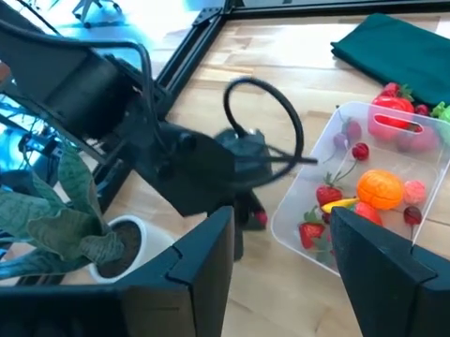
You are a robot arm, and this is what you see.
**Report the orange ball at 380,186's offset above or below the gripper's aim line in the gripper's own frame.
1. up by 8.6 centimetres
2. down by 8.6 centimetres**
2

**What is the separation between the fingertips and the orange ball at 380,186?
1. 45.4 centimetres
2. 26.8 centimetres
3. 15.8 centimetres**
2

